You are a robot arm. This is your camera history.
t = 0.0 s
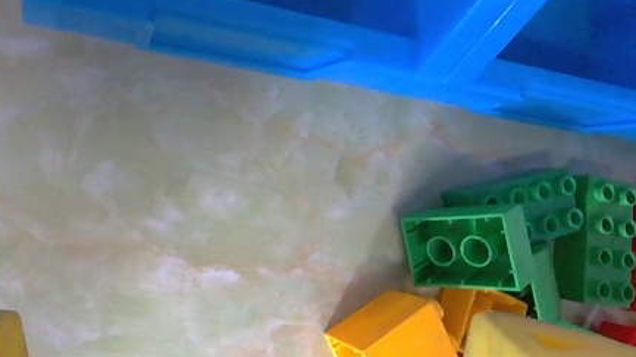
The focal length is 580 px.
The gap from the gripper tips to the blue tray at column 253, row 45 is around 0.126 m.
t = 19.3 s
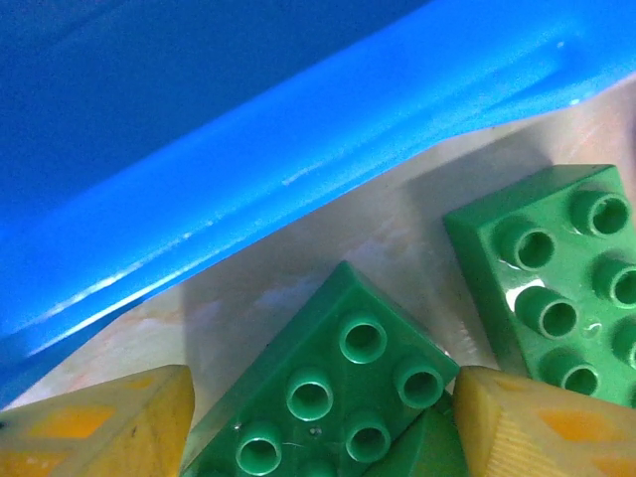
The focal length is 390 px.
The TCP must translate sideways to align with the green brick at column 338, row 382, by 0.003 m right.
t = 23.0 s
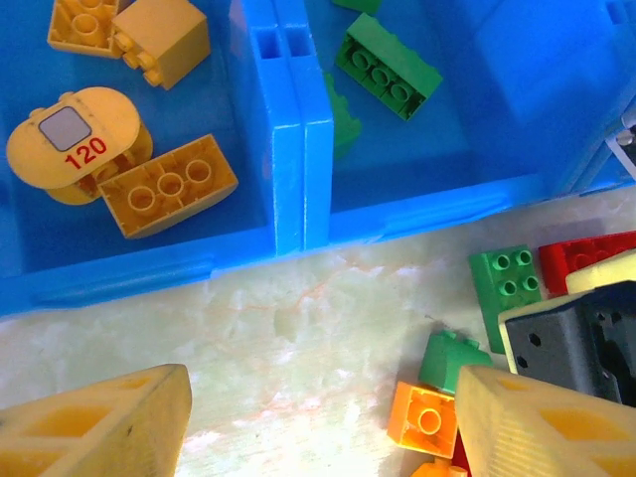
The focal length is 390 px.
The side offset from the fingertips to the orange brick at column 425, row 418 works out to 0.057 m right.
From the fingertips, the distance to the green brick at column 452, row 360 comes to 0.146 m.
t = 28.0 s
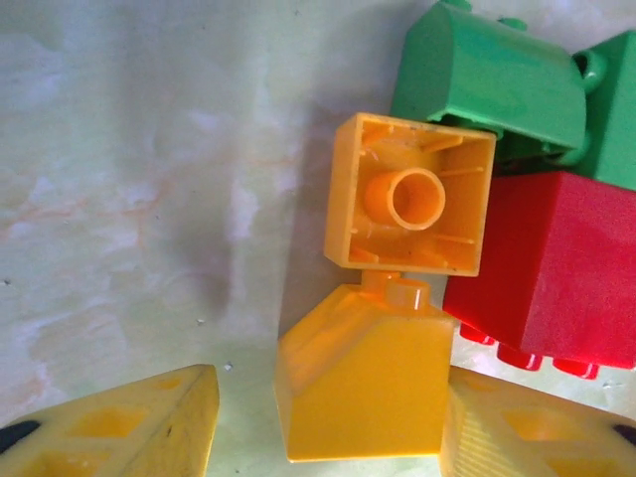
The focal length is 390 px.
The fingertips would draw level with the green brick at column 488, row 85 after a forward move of 0.012 m.
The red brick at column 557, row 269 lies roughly 0.056 m from the fingertips.
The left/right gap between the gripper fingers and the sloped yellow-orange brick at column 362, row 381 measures 0.008 m right.
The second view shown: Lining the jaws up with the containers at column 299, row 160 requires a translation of 0.002 m left and 0.060 m up.
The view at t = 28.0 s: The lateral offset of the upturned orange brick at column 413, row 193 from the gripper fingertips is 0.021 m right.
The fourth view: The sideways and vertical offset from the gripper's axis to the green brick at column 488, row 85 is 0.032 m right and 0.062 m up.
